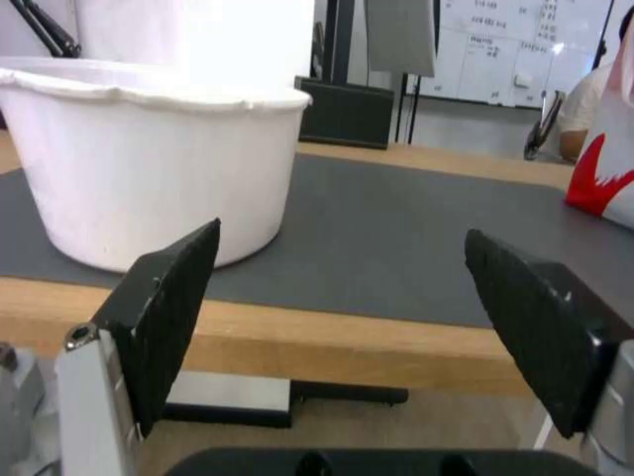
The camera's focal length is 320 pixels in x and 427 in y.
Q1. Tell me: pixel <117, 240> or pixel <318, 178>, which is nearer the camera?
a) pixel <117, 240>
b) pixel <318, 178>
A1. a) pixel <117, 240>

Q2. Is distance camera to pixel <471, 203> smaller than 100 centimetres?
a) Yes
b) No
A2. a) Yes

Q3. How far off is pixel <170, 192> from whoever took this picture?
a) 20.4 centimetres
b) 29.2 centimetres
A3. a) 20.4 centimetres

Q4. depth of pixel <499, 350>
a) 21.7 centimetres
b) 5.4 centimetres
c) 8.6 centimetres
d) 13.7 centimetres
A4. a) 21.7 centimetres

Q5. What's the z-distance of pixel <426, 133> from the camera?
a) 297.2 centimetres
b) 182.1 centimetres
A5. a) 297.2 centimetres

